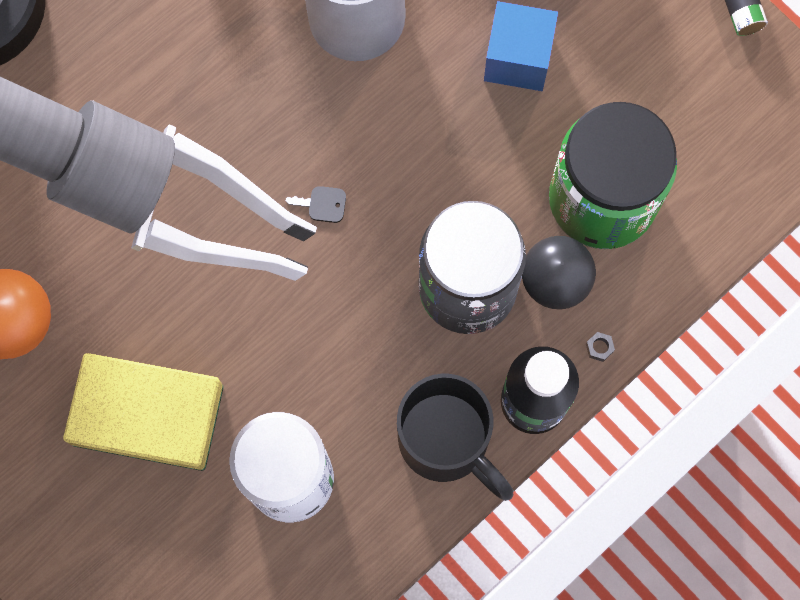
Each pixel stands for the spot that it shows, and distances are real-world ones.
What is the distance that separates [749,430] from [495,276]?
1.12 m

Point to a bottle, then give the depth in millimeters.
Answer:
[539, 389], 1040 millimeters

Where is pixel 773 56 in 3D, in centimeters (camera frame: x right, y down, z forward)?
(30.4, -19.9, 122.3)

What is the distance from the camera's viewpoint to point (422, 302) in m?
1.17

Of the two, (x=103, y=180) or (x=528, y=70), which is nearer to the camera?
(x=103, y=180)

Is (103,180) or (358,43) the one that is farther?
(358,43)

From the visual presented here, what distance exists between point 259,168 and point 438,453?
0.889 feet

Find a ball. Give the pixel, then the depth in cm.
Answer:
(559,272), 112.5 cm

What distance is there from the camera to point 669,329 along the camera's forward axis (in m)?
1.17

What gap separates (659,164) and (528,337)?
17.6 centimetres

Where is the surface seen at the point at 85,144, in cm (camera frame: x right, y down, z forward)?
(-20.5, -10.1, 97.7)

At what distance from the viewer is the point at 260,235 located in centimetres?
119.2

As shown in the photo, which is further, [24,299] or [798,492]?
[798,492]

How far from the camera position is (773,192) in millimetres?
1197

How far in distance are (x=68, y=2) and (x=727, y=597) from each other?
4.099ft

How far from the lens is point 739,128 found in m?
1.21

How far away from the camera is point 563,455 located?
2.08 meters

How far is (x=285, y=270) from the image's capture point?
42.16 inches

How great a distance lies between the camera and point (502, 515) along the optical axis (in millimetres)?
2060
